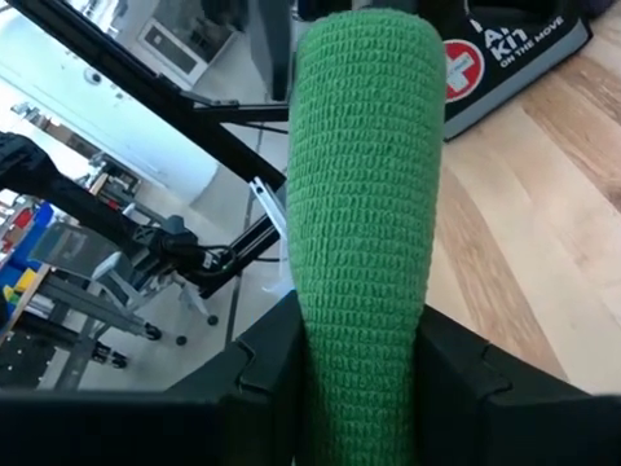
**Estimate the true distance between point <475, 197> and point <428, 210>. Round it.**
about 37 centimetres

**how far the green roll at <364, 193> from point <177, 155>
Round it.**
about 425 centimetres

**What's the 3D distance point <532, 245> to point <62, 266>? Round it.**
about 309 centimetres

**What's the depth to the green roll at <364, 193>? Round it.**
about 8 centimetres

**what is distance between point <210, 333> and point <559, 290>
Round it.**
about 245 centimetres

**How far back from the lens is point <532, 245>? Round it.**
about 35 centimetres

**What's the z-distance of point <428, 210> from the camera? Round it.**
about 9 centimetres

